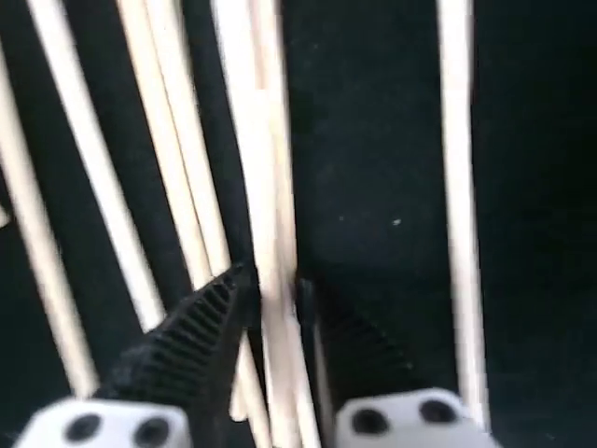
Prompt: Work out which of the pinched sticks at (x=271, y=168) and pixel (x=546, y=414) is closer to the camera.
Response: the pinched sticks at (x=271, y=168)

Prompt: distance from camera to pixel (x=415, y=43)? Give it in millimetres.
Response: 94 millimetres

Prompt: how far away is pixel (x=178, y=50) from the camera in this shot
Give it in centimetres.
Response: 9.7 centimetres

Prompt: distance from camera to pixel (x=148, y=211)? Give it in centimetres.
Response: 11.5 centimetres

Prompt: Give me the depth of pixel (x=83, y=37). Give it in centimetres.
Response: 9.8 centimetres

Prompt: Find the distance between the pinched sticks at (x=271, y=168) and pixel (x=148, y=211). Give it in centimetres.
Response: 3.6 centimetres

